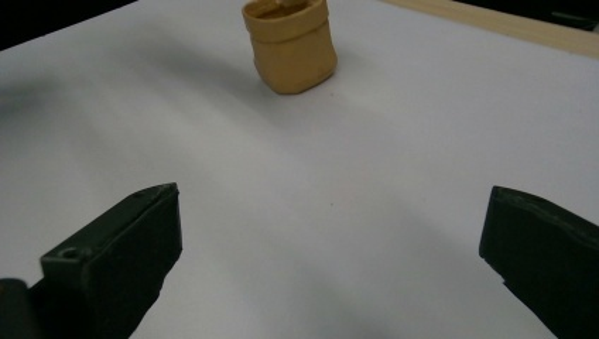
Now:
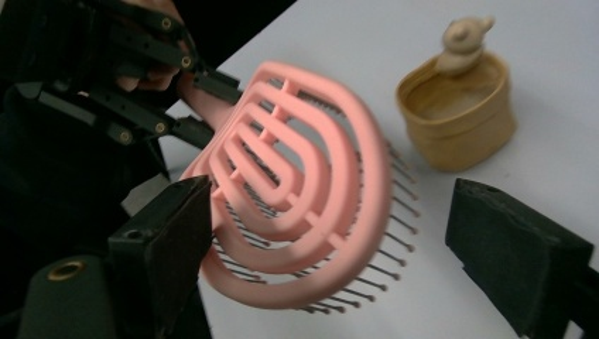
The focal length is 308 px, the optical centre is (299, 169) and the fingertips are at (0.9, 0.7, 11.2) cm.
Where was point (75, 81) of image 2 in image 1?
out of view
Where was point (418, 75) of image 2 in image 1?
[263, 3]
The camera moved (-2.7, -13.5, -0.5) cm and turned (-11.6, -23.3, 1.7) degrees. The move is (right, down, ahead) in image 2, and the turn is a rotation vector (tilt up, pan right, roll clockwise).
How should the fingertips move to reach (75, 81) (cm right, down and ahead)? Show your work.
Same point in image 1: out of view, so can't triangulate
Depth ~ 16.8 cm
Right of the camera = (x - centre x) * depth / focal length = (75 - 299) * 16.8 / 308 = -12.2 cm
Down from the camera = (y - centre y) * depth / focal length = (81 - 169) * 16.8 / 308 = -4.8 cm
Offset = (right, down, depth) - fingertips = (-12.2, -4.8, 16.8) - (0.9, 0.7, 11.2) = (-13.1, -5.5, 5.6) cm
If I closed now, would that point be between the fingertips? no
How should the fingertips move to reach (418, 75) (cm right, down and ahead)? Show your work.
Same point in image 1: (263, 3)
Lens distortion: small
Corrected for the turn = (263, 3) rotated by (11.6, 23.3, -1.7) degrees = (389, -98)
Disparity in y = -98 - 75 = -173 px
Pixels from centre = -98 - 169 = -267 px
Depth = (focal length * move down - pixels from centre * move ahead) / disparity = (308 * (-13.5) - (-267) * (-0.5)) / (-173) = (-4158 - 133.5) / (-173) = -4291.5 / (-173) = 24.8 cm
Right of the camera = (x - centre x) * depth / focal length = (418 - 299) * 24.8 / 308 = 9.6 cm
Down from the camera = (y - centre y) * depth / focal length = (75 - 169) * 24.8 / 308 = -7.6 cm
Offset = (right, down, depth) - fingertips = (9.6, -7.6, 24.8) - (0.9, 0.7, 11.2) = (8.7, -8.3, 13.6) cm
If I closed now, would that point be between the fingertips? no
